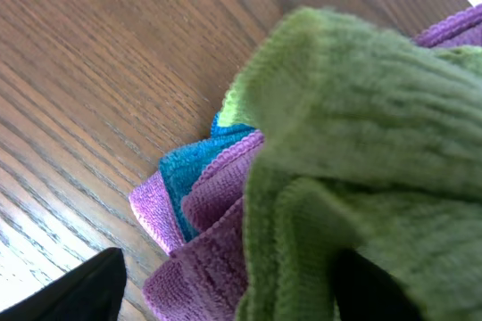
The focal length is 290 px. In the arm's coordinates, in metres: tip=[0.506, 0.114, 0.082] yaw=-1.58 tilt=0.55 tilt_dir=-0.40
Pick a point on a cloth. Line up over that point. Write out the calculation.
Cloth: pixel (478, 27)
Going straight down, the gripper lands at: (219, 256)
Error right in the picture ≈ 0.116 m
Error up in the picture ≈ 0.097 m
Picture right, in the arm's axes = (cos(yaw), sin(yaw)) = (cos(-1.58), sin(-1.58)) = (-0.009, -1.000)
Picture up, in the arm's axes = (-sin(yaw), cos(yaw)) = (1.000, -0.009)
Move = error right · picture right + error up · picture up = 0.116 · (-0.009, -1.000) + 0.097 · (1.000, -0.009) = (0.096, -0.117) m
Goal = tip + move = (0.506, 0.114) + (0.096, -0.117) = (0.602, -0.003) m
Distance to move = √(0.096² + (-0.117)²) = 0.151 m
Lined up before the move (within 0.02 m)? 0.151 ≥ 0.02, so no
